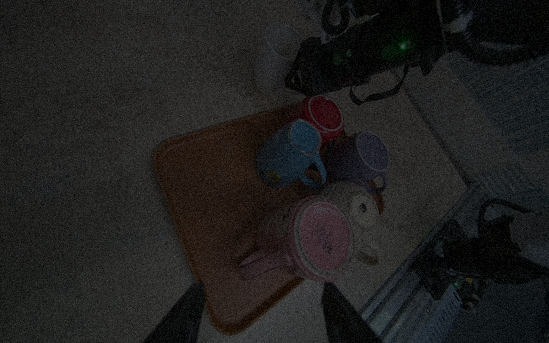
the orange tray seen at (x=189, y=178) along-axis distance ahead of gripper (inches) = 7.8
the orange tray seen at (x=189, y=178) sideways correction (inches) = left by 4.3
